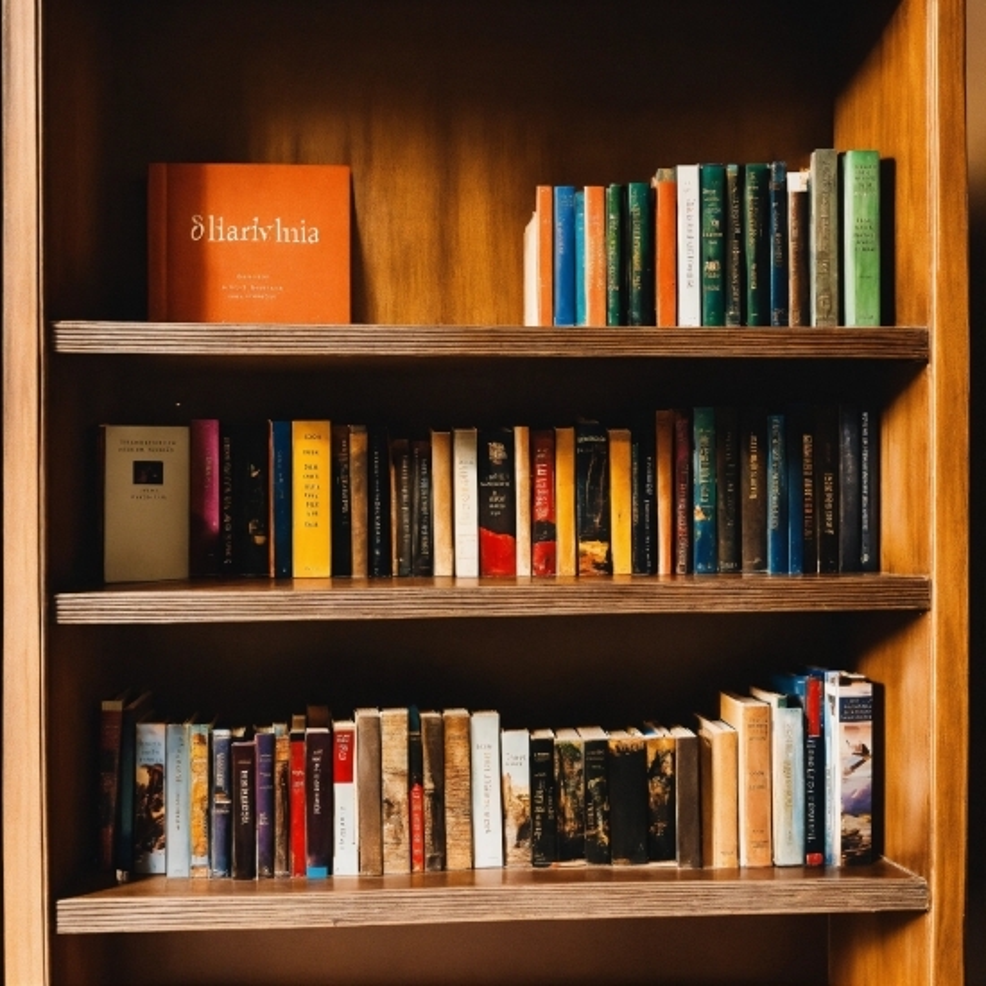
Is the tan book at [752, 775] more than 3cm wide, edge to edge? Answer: yes
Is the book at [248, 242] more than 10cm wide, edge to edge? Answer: yes
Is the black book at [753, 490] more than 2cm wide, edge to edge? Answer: yes
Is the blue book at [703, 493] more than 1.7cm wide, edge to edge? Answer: yes
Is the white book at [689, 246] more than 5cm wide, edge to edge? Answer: no
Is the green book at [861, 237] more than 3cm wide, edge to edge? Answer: yes
